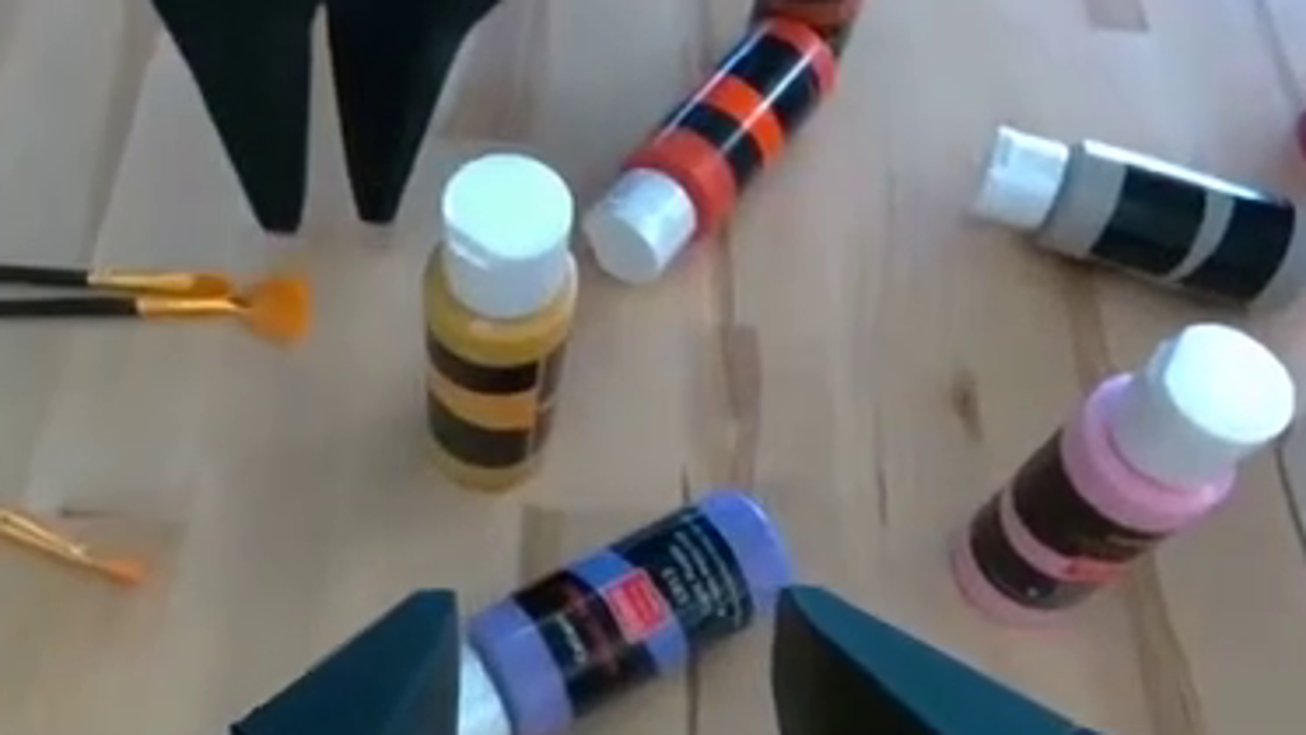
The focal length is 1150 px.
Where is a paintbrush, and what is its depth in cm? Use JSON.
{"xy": [15, 526], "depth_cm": 29.3}
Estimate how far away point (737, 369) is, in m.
0.333
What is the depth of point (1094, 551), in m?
0.257
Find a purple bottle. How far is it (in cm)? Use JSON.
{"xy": [596, 631], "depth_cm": 25.8}
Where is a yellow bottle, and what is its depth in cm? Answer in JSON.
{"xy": [505, 271], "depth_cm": 22.9}
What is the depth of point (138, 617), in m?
0.286
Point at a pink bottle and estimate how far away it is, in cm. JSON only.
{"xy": [1125, 477], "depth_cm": 23.8}
